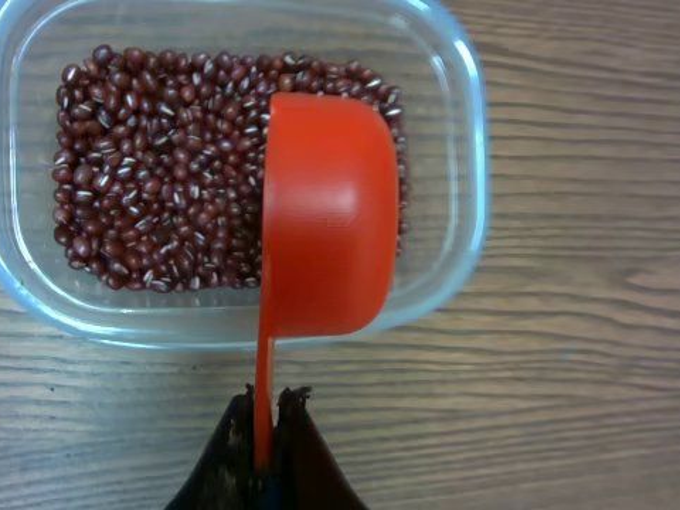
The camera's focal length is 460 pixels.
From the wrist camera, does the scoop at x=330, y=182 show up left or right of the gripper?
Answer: right
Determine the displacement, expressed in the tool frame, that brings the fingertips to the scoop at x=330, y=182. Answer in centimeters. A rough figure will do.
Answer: right: 1 centimeter, up: 5 centimeters, forward: 2 centimeters
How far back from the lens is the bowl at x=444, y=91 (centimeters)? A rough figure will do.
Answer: about 16 centimeters
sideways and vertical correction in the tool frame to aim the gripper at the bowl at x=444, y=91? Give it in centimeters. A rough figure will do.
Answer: right: 6 centimeters, up: 6 centimeters
